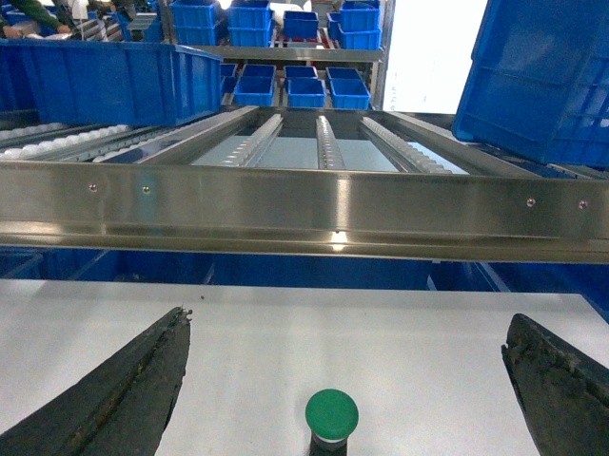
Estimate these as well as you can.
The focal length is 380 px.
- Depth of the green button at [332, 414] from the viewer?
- The green button at [332, 414] sits about 268 millimetres away.
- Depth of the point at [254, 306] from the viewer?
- The point at [254, 306] sits about 471 millimetres away.
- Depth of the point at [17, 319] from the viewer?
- The point at [17, 319] sits about 439 millimetres away.
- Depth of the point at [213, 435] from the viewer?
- The point at [213, 435] sits about 323 millimetres away.
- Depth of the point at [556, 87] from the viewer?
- The point at [556, 87] sits about 452 millimetres away.
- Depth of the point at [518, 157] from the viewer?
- The point at [518, 157] sits about 552 millimetres away.
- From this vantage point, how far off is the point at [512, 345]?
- The point at [512, 345] sits about 96 millimetres away.
